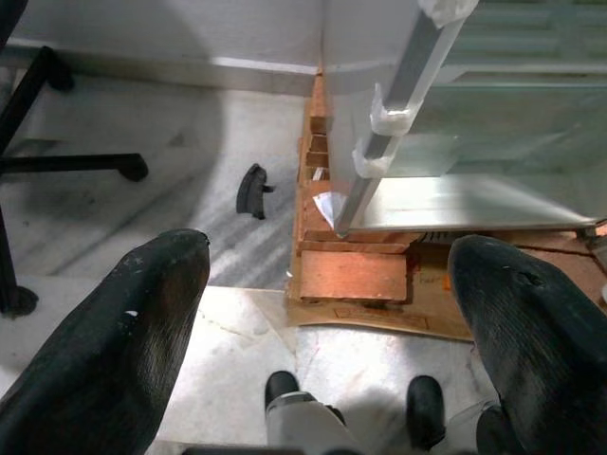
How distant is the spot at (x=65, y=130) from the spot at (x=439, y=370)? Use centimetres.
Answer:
95.9
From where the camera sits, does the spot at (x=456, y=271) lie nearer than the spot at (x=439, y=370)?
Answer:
yes
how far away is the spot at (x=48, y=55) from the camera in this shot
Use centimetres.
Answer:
84.4
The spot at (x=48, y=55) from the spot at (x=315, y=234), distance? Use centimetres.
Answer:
73.5
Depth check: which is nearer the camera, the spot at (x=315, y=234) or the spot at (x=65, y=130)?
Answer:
spot at (x=315, y=234)
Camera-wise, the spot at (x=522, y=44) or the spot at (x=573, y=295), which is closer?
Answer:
spot at (x=573, y=295)
